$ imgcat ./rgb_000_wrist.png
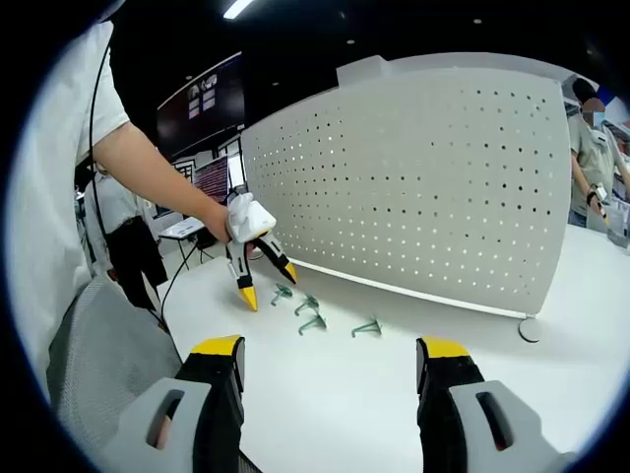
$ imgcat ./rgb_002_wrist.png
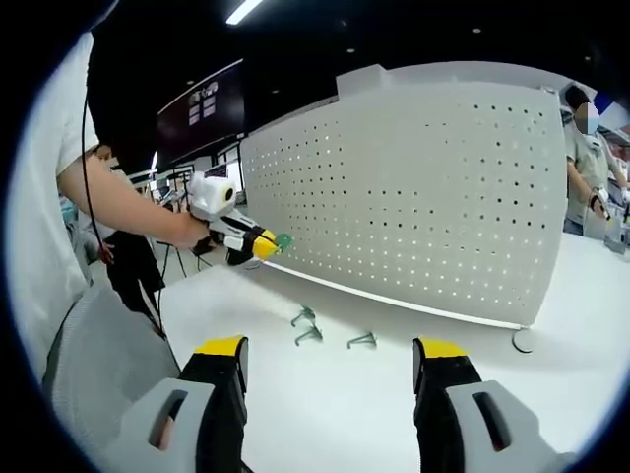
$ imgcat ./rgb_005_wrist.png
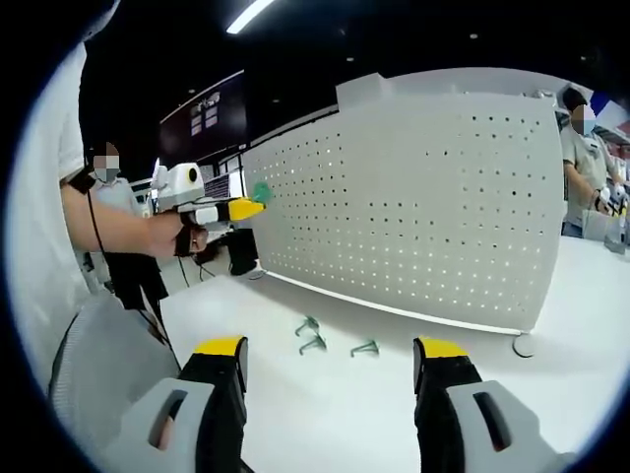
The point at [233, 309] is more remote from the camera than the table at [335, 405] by 23.8 cm.
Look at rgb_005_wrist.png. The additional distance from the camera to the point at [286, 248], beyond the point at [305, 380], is 28.4 cm.
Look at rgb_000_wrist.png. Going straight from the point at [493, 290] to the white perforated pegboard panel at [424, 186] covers 20.0 cm.
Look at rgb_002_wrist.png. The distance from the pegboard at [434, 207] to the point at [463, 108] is 15.5 cm.
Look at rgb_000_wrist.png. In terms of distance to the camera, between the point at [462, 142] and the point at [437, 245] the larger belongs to the point at [437, 245].
